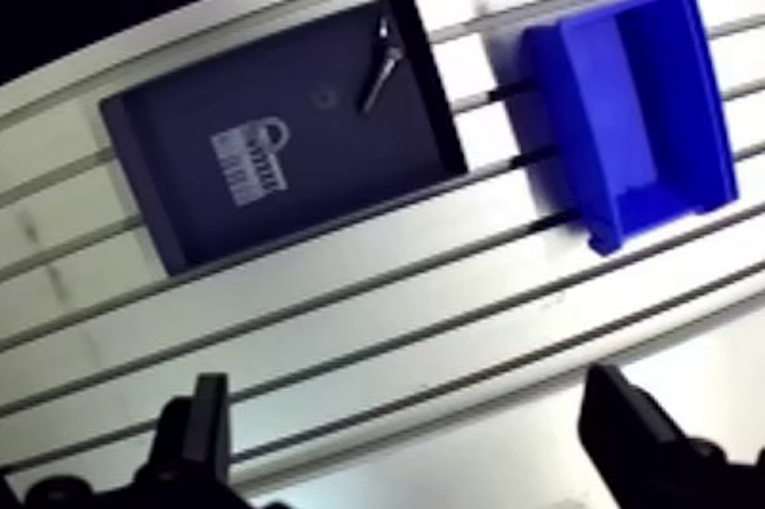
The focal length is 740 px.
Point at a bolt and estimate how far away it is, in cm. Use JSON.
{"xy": [384, 77], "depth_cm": 45.0}
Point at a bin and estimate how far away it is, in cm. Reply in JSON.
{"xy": [628, 109], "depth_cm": 47.1}
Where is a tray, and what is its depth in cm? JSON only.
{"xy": [184, 197], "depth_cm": 48.5}
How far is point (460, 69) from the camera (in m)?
0.46
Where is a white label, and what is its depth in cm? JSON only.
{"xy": [256, 155], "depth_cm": 47.6}
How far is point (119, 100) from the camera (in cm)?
43.9
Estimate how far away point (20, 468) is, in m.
0.56
